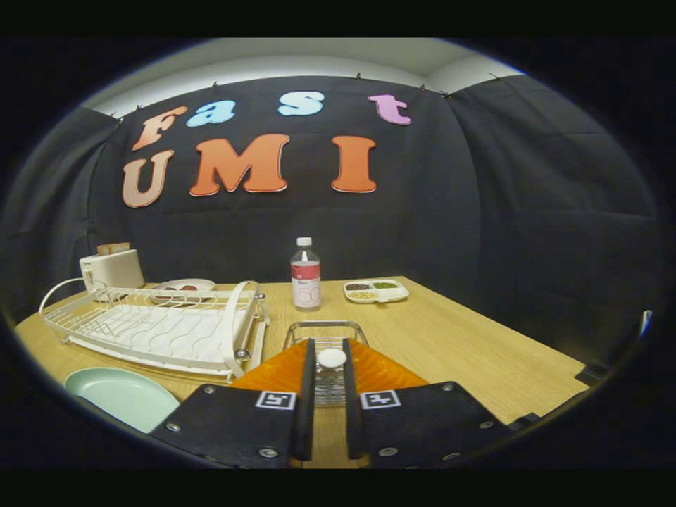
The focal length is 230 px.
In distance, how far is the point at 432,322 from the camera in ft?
1.264

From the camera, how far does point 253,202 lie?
27.27 inches

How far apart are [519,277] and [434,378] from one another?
0.663m

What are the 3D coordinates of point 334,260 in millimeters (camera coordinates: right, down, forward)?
(-12, 25, 759)

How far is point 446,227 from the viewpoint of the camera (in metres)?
0.775

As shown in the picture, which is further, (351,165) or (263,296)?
(351,165)

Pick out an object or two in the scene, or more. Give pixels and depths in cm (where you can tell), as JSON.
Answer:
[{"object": "plate", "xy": [122, 396]}, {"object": "dish rack", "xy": [161, 329], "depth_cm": 30.3}, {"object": "white divided tray", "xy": [376, 290], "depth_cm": 57.1}, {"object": "basket", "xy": [326, 326]}, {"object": "table", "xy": [470, 351], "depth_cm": 26.4}, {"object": "clear water bottle", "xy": [305, 274]}]

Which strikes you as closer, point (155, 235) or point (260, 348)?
point (260, 348)

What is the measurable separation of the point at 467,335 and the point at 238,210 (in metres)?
0.725

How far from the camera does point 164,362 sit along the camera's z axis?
0.580 feet

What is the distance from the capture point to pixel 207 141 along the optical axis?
0.639 meters

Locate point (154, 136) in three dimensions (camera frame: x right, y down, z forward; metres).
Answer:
(-0.734, -0.571, 0.595)

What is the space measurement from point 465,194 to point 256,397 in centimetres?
91.3

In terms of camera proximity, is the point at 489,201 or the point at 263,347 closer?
the point at 263,347

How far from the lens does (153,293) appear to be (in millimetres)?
366

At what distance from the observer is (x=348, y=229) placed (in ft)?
2.473

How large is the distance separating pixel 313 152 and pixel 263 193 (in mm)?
230

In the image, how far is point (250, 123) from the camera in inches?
25.91
